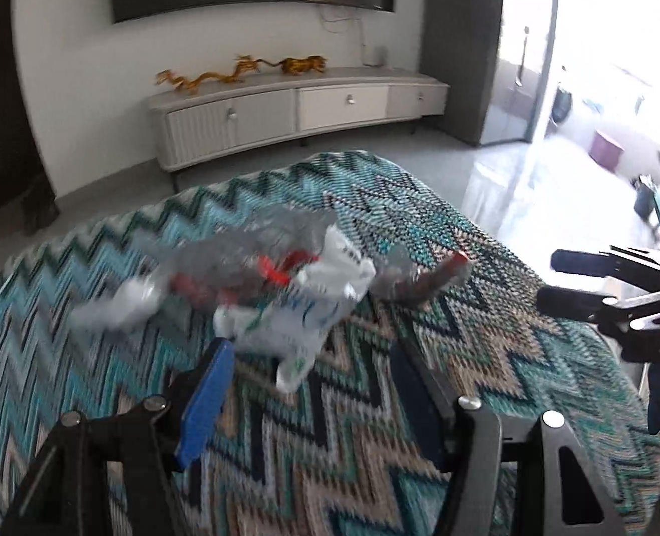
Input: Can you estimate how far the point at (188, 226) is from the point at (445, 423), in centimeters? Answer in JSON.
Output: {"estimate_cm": 30.8}
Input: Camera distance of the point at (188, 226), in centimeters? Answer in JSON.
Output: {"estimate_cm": 30.3}
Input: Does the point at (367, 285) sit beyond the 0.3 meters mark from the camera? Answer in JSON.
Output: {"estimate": false}
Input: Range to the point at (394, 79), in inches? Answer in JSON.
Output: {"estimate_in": 59.4}
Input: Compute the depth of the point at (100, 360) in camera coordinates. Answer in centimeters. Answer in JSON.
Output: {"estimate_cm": 18.3}
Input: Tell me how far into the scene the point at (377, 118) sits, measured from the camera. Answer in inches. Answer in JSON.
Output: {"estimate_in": 63.8}
